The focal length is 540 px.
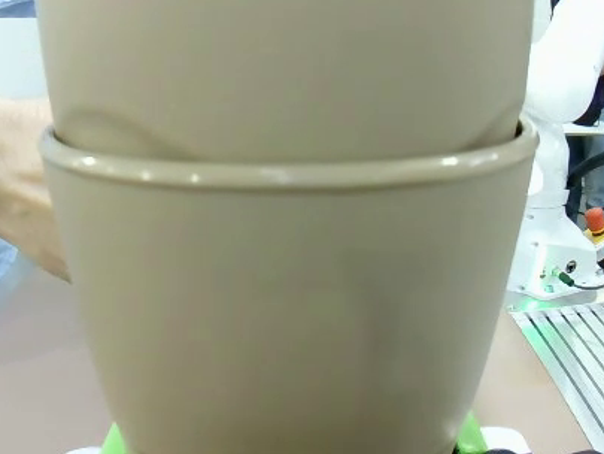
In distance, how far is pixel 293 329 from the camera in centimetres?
6.5

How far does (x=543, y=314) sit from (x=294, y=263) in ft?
2.787

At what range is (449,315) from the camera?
7.1 centimetres

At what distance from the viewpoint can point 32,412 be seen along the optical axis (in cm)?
41.9

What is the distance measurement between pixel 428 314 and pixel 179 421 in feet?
0.126

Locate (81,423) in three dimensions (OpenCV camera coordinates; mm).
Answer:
(-183, 167, 409)

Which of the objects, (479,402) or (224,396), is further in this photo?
(479,402)

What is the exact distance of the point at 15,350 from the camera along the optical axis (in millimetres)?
510

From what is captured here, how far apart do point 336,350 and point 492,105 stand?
3.6 cm

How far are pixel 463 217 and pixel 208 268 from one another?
31 millimetres

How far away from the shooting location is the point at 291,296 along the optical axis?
0.063 m

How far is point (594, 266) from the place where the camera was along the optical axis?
2.823 feet

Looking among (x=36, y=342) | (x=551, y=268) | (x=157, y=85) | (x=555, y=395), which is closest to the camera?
(x=157, y=85)

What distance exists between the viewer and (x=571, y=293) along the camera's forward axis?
82.3 centimetres

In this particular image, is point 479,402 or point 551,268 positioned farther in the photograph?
point 551,268

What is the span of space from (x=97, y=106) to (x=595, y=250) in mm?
966

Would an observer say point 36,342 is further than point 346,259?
Yes

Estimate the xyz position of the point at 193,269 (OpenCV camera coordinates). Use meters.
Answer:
(-0.013, 0.005, 0.062)

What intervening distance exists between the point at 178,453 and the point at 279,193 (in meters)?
0.047

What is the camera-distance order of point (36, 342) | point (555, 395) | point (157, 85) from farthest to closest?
point (36, 342) → point (555, 395) → point (157, 85)

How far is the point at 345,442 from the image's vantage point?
0.247ft

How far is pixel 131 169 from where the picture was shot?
0.059 metres

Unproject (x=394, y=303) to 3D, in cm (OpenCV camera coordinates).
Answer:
(1.2, 0.9, 6.6)
